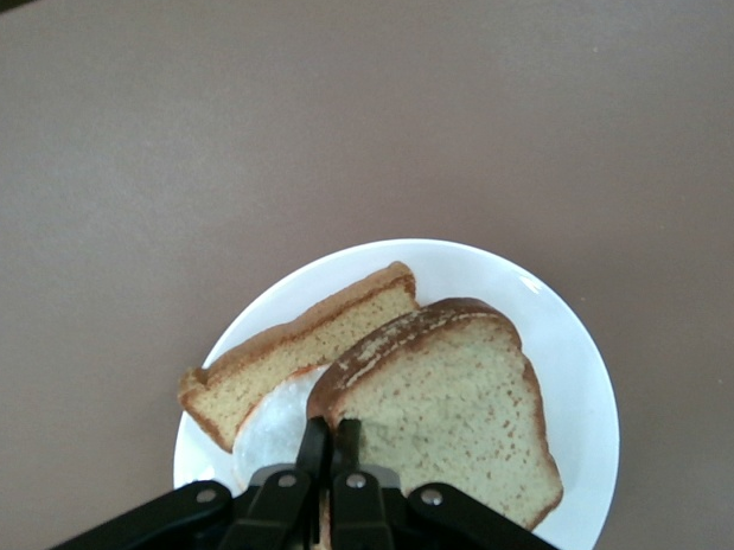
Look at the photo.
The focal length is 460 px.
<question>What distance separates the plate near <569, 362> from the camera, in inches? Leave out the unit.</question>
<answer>9.4</answer>
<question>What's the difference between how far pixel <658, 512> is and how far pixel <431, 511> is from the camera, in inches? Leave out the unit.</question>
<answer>7.1</answer>
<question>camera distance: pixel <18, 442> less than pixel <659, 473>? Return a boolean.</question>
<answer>true</answer>
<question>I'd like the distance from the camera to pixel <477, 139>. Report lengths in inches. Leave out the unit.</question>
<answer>10.1</answer>
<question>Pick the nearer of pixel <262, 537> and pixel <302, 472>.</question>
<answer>pixel <262, 537></answer>
